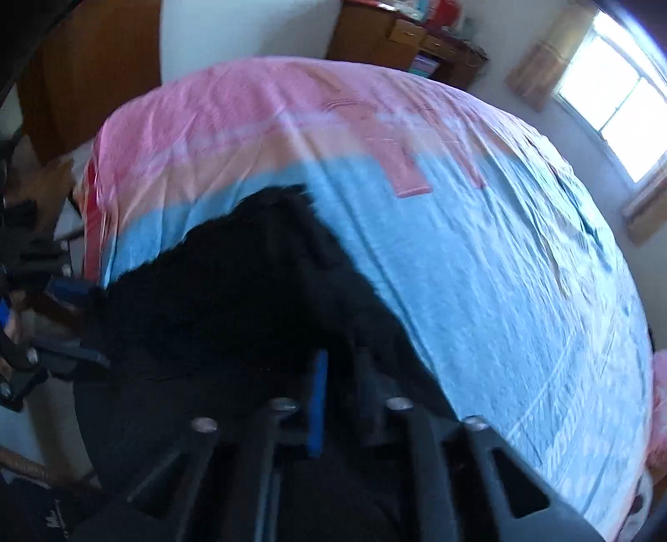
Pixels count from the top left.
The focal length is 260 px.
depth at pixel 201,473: 0.041 m
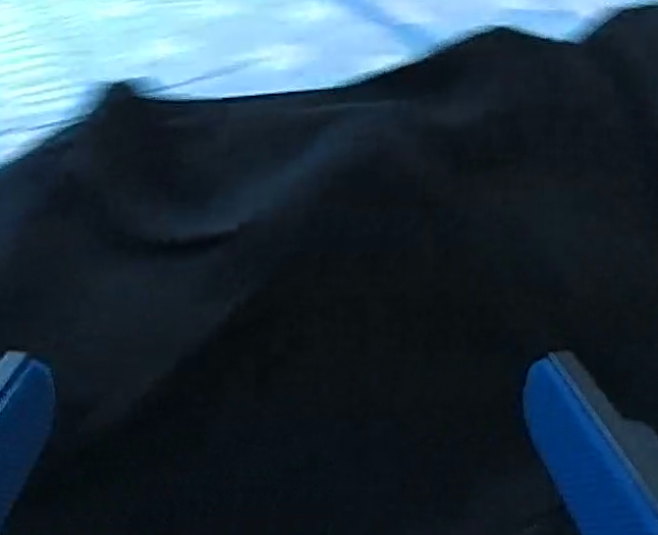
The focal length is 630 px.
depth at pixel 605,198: 0.236 m
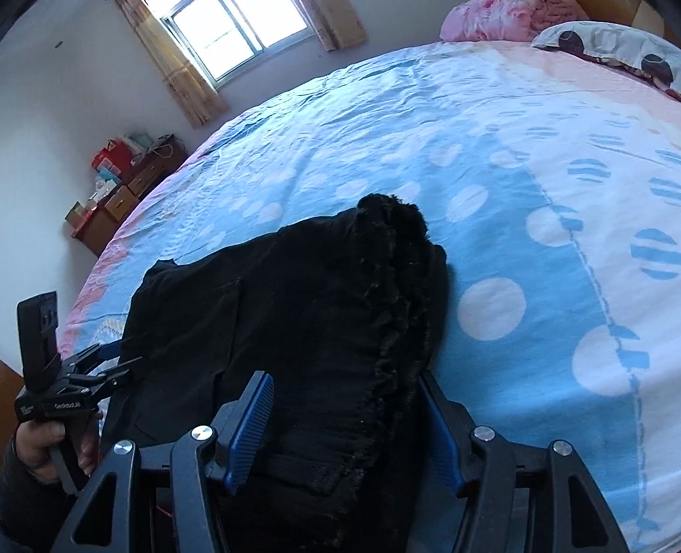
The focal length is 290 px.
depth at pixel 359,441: 0.081 m
